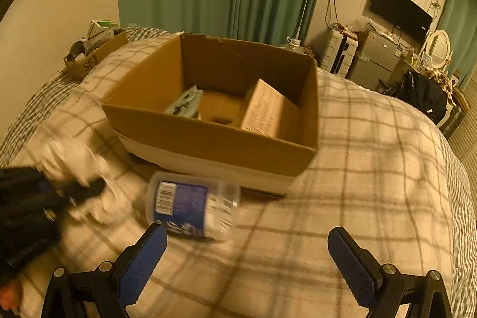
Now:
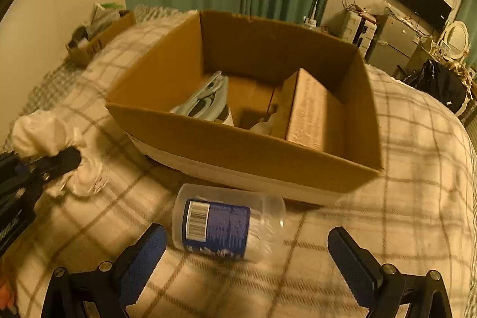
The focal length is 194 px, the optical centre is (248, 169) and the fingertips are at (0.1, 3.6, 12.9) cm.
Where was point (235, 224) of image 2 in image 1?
[195, 199]
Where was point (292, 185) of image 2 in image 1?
[247, 171]
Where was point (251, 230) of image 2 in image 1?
[209, 209]
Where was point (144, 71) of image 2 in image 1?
[132, 83]
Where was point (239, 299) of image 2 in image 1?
[200, 272]
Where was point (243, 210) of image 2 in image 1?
[202, 189]
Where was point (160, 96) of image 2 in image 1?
[145, 103]
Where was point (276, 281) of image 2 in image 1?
[235, 258]
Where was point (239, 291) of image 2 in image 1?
[201, 266]
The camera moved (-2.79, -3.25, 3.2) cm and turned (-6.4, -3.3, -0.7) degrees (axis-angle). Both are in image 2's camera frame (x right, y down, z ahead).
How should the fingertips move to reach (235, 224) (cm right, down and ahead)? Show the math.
In image 1: (195, 199)
Lens distortion: small
Without the rotation = (195, 199) rotated by (6.4, 3.3, 0.7) degrees = (207, 176)
Disparity in y = 176 - 224 = -48 px
Pixels from centre = 176 - 169 = 7 px
Depth = (focal length * move down - pixels from centre * move ahead) / disparity = (194 * (-3.25) - 7 * 3.2) / (-48) = (-630.5 - 22.4) / (-48) = -652.9 / (-48) = 13.6 cm
Right of the camera = (x - centre x) * depth / focal length = (235 - 248) * 13.6 / 194 = -0.9 cm
Down from the camera = (y - centre y) * depth / focal length = (224 - 169) * 13.6 / 194 = 3.9 cm
From the fingertips = (right, down, depth) - fingertips = (-0.9, 3.9, 13.6) - (0.1, 3.6, 12.9) = (-1.0, 0.3, 0.7) cm
If I closed now, would that point be between the fingertips? maybe
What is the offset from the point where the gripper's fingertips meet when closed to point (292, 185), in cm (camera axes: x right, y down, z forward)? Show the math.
In image 1: (247, 171)
Lens distortion: small
Without the rotation = (247, 171) rotated by (6.4, 3.3, 0.7) degrees = (258, 149)
Disparity in y = 149 - 185 = -36 px
Pixels from centre = 149 - 169 = -20 px
Depth = (focal length * move down - pixels from centre * move ahead) / disparity = (194 * (-3.25) - (-20) * 3.2) / (-36) = (-630.5 - (-64)) / (-36) = -566.5 / (-36) = 15.7 cm
Right of the camera = (x - centre x) * depth / focal length = (292 - 248) * 15.7 / 194 = 3.6 cm
Down from the camera = (y - centre y) * depth / focal length = (185 - 169) * 15.7 / 194 = 1.3 cm
From the fingertips = (right, down, depth) - fingertips = (3.6, 1.3, 15.7) - (0.1, 3.6, 12.9) = (3.5, -2.3, 2.8) cm
If I closed now, would that point be between the fingertips? no
